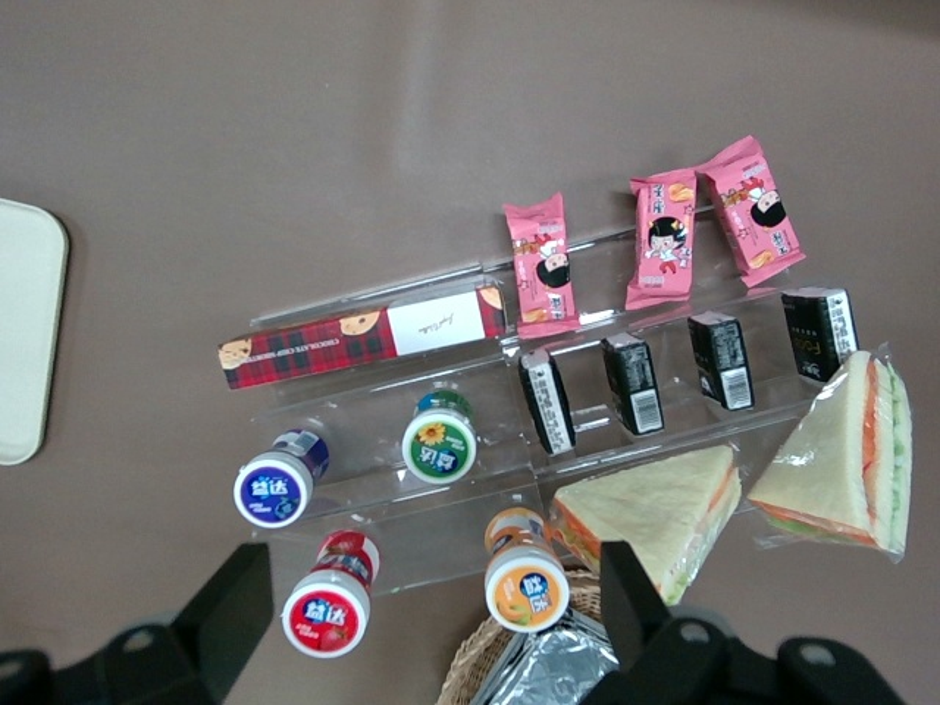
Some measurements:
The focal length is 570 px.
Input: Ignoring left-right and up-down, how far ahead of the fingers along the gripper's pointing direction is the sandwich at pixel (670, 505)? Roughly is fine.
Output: around 226 mm
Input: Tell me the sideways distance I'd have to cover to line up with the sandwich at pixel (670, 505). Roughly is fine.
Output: 142 mm to the right
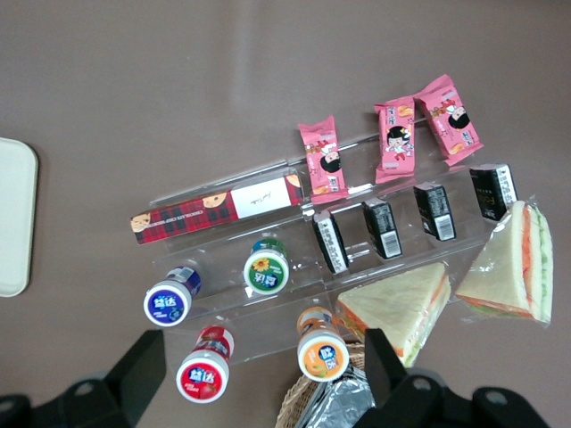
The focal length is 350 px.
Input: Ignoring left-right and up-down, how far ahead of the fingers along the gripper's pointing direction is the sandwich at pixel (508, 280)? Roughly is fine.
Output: around 205 mm
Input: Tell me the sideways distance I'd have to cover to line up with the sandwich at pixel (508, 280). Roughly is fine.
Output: 242 mm to the right
